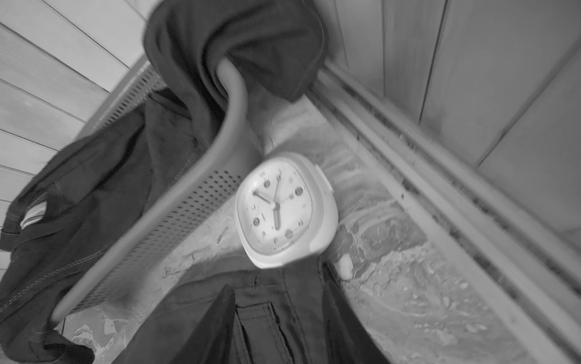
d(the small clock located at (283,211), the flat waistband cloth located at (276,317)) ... 8.1 centimeters
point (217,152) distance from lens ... 15.8 centimeters
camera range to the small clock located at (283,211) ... 18.9 centimeters
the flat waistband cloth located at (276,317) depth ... 16.4 centimeters
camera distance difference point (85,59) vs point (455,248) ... 12.8 centimeters
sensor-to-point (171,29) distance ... 19.9 centimeters
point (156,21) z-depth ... 20.5 centimeters
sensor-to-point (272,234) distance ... 18.4 centimeters
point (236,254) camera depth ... 23.5 centimeters
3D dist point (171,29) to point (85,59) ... 18.9 centimeters
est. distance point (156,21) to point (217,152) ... 15.6 centimeters
